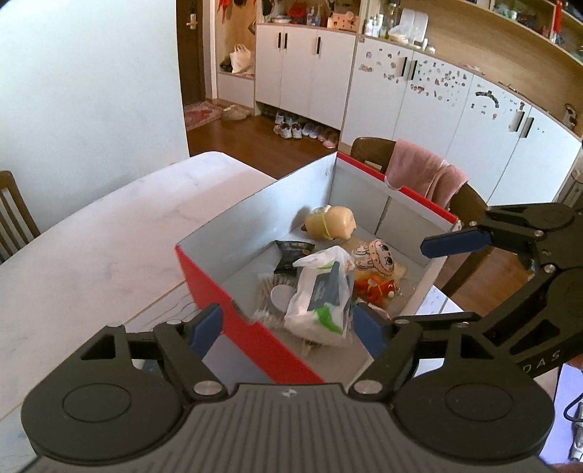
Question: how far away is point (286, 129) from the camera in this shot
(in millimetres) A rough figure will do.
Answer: 2234 millimeters.

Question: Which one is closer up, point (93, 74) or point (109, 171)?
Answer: Point (93, 74).

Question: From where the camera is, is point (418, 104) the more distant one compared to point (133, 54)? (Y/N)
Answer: Y.

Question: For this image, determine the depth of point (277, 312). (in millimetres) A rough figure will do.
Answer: 291 millimeters.

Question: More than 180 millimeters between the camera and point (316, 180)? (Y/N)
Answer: Y.

